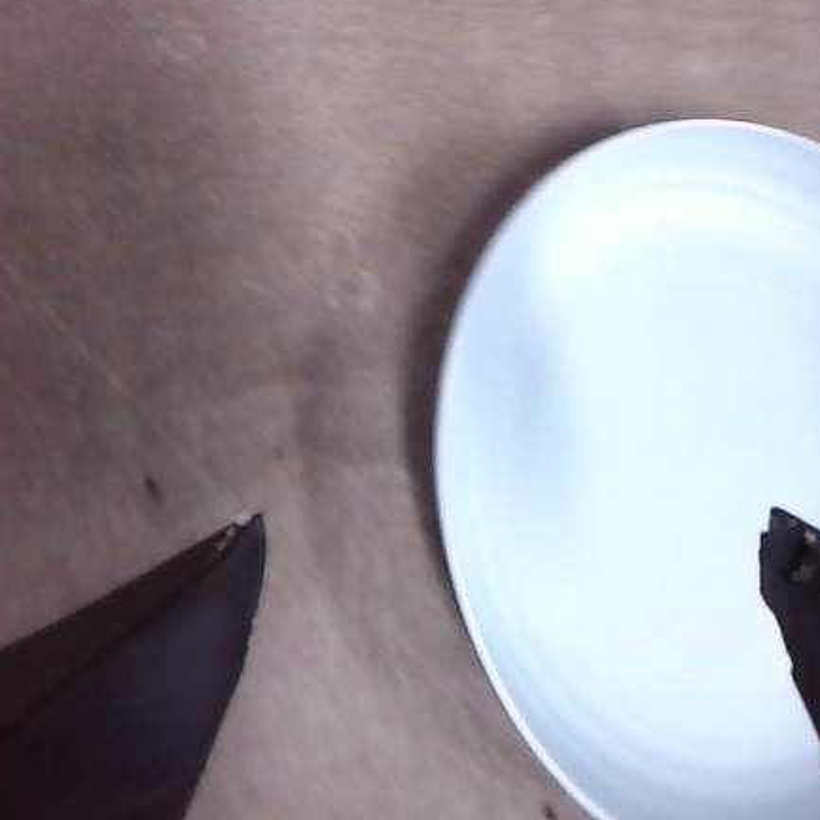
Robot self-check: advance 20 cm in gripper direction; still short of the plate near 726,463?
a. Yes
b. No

b. No

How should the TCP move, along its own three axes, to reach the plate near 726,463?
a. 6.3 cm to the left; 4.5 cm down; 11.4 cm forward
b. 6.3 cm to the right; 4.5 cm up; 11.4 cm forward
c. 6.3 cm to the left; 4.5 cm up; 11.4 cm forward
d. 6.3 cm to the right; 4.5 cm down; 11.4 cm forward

d. 6.3 cm to the right; 4.5 cm down; 11.4 cm forward

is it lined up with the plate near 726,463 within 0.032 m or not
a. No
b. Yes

a. No

